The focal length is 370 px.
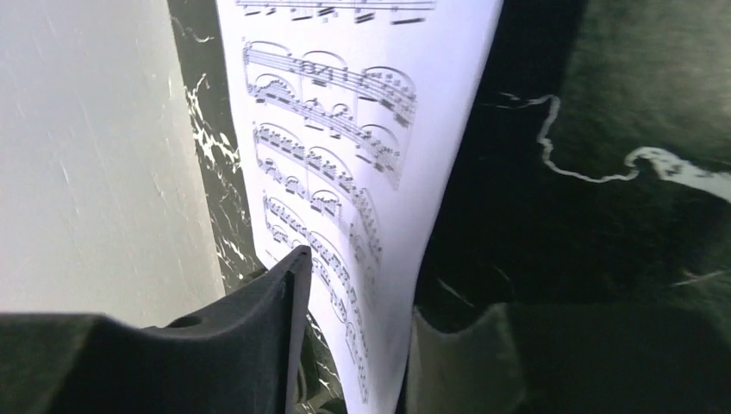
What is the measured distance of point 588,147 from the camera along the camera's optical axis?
0.271 feet

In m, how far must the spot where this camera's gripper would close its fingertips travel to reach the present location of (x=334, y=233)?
0.04

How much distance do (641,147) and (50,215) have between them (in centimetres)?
41.7

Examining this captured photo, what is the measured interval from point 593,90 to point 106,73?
0.35 m

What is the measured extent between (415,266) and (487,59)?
0.08 m

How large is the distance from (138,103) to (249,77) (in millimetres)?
179

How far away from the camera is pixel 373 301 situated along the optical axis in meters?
0.17

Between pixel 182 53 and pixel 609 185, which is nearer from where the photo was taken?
pixel 609 185

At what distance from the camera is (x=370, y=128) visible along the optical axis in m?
0.14

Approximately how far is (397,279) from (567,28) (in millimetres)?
72

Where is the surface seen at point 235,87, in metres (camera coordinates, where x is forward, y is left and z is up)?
(0.229, 0.080, 0.076)

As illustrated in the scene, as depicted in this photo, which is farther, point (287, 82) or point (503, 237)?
point (287, 82)

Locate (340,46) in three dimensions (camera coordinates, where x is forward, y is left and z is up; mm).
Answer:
(137, 10, 61)

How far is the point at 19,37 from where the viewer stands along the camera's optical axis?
0.860 feet

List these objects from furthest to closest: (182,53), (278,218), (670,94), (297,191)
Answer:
(182,53)
(278,218)
(297,191)
(670,94)

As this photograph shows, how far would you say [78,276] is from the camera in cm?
36.3

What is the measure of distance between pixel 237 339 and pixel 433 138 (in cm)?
8.1

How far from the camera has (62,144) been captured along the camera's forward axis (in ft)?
1.00

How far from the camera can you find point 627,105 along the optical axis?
75 mm

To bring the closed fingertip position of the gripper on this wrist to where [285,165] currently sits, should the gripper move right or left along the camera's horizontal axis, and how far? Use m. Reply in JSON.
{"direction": "left", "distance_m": 0.036}

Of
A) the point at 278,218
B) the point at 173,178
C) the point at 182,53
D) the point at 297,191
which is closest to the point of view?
the point at 297,191

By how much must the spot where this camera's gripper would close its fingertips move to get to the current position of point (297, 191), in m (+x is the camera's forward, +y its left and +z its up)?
(0.054, 0.029, 0.028)

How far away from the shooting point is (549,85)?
0.09m

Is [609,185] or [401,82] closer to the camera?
[609,185]

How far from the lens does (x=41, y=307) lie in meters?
0.36

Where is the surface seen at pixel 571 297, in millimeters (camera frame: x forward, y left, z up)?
(97, -54, -23)

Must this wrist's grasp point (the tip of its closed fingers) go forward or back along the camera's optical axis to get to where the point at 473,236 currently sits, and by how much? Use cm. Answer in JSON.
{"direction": "back", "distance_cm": 3.3}
